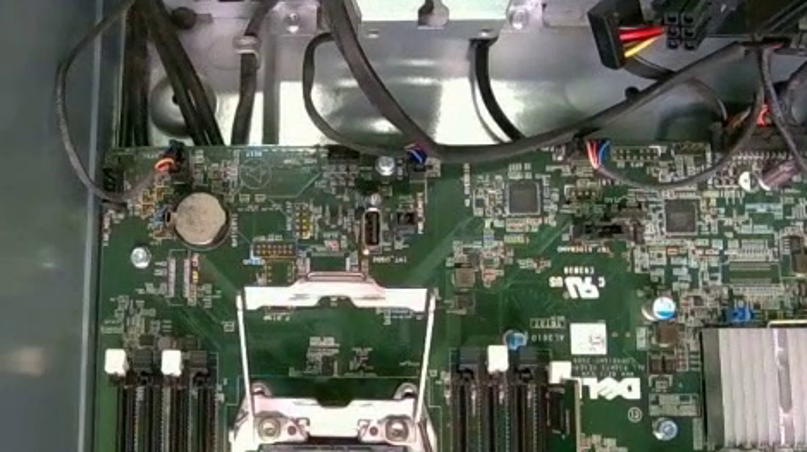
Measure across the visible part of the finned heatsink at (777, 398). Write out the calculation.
Actual size ~ 4.1 cm
Edge pixels: (775, 328), (779, 447)
Size in the image = sqrt((779 - 775)**2 + (447 - 328)**2) = 119 px
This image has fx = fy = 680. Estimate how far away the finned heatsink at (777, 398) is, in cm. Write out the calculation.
Depth = focal length * actual size / size in the image = 680 * 4.1 / 119 = 23.4 cm
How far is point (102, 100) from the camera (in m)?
0.269
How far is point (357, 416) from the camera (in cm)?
24.5
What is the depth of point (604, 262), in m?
0.254
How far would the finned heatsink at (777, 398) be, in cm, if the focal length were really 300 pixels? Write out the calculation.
Depth = focal length * actual size / size in the image = 300 * 4.1 / 119 = 10.3 cm
